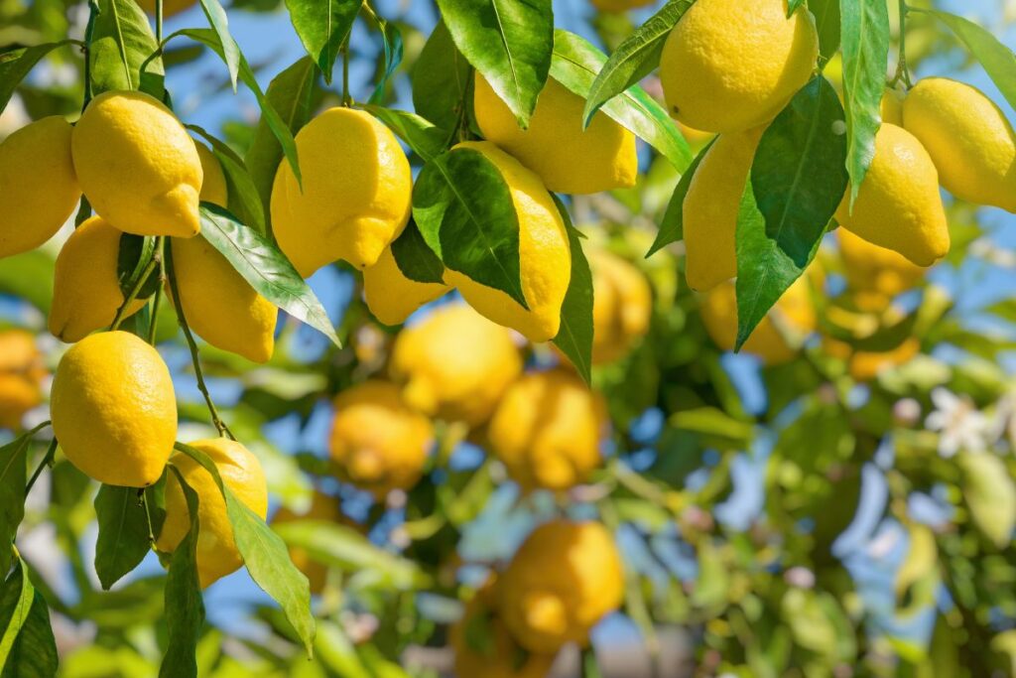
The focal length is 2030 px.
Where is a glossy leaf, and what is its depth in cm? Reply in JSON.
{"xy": [469, 219], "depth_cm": 93.9}
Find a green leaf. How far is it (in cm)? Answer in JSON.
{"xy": [790, 200], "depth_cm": 88.6}
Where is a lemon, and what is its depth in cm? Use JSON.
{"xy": [531, 253], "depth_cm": 96.4}
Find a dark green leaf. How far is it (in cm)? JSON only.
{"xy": [265, 557], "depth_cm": 95.2}
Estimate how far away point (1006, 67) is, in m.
0.952
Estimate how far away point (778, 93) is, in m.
0.912
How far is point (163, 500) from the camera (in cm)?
100.0
